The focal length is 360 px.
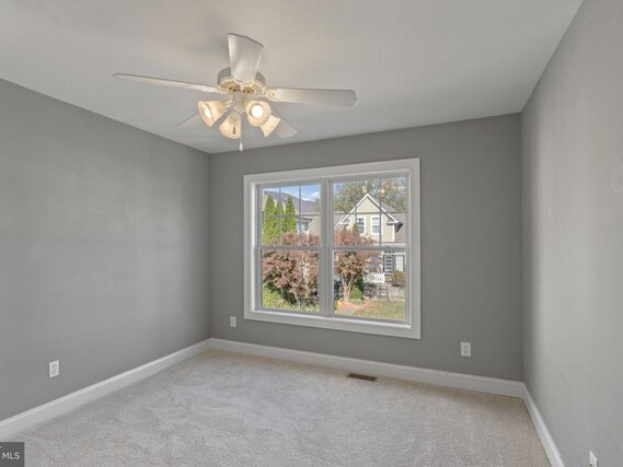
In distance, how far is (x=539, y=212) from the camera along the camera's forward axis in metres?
2.55

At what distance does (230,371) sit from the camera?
3.61m

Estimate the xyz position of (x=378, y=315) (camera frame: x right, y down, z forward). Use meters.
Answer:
(0.68, 0.85, 3.74)

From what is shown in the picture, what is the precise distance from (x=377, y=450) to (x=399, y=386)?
105 centimetres

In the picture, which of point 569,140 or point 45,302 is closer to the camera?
point 569,140

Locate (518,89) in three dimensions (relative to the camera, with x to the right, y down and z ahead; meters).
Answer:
(1.48, -1.04, 2.64)

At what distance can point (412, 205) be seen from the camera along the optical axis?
348 centimetres

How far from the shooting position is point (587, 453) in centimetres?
167

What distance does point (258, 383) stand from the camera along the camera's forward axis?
333cm

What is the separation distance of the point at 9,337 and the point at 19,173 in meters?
1.14

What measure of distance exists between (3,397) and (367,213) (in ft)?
10.8

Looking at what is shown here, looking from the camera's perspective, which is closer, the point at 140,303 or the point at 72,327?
the point at 72,327

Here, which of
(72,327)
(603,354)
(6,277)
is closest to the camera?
(603,354)

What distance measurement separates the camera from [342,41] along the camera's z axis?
1993 mm

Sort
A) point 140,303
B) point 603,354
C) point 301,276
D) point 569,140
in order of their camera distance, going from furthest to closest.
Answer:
point 301,276 → point 140,303 → point 569,140 → point 603,354

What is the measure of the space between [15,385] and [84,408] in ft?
1.82

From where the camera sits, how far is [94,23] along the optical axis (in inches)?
70.2

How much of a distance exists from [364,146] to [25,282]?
309cm

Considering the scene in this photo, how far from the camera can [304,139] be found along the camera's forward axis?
384 centimetres

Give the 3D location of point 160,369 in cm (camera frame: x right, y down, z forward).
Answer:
(-154, 138, 361)

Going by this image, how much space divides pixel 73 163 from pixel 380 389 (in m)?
3.24

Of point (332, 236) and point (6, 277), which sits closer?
point (6, 277)

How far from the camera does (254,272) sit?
4.27m
